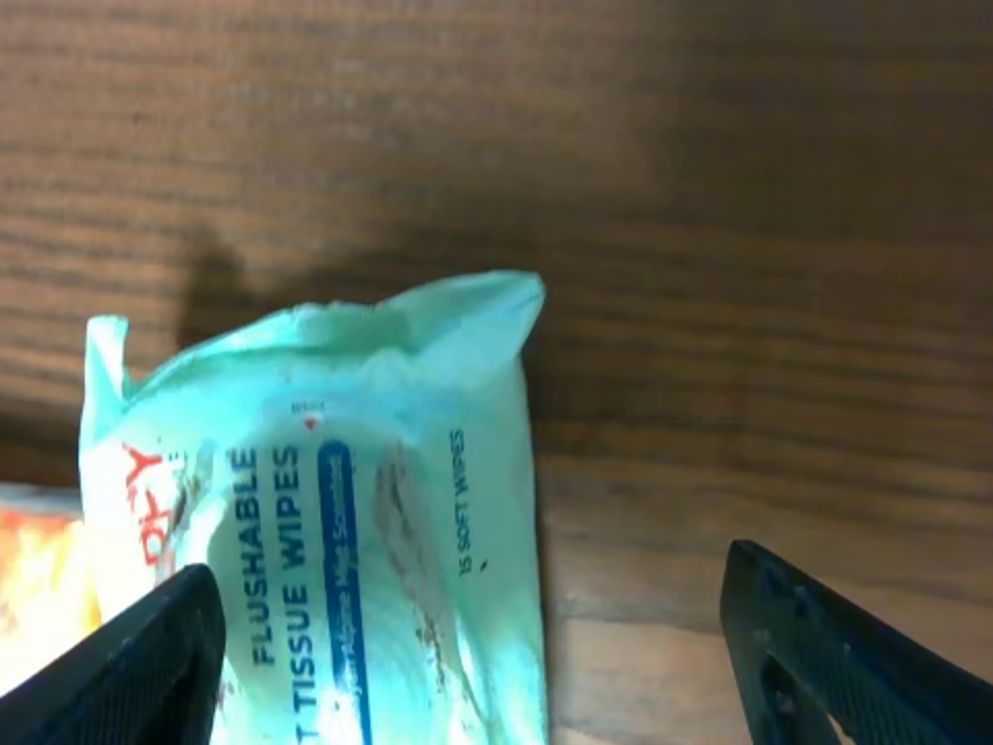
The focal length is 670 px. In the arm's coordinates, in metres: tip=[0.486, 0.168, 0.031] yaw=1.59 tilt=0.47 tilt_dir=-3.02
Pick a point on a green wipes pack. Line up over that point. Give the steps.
Green wipes pack: at (307, 462)
Where the gripper would land: (455, 610)
Gap right in the picture ~ -0.020 m
Gap up in the picture ~ 0.021 m
Picture right, in the arm's axes = (cos(yaw), sin(yaw)) = (cos(1.59), sin(1.59)) = (-0.019, 1.000)
Picture up, in the arm's axes = (-sin(yaw), cos(yaw)) = (-1.000, -0.019)
Move = gap right * picture right + gap up * picture up = -0.020 * (-0.019, 1.000) + 0.021 * (-1.000, -0.019) = (-0.021, -0.020) m
New position = tip + move = (0.486, 0.168) + (-0.021, -0.020) = (0.465, 0.148) m
Distance to move = sqrt((-0.021)**2 + (-0.020)**2) = 0.029 m
Lined up to begin with (within 0.02 m)? 0.029 >= 0.02, so no
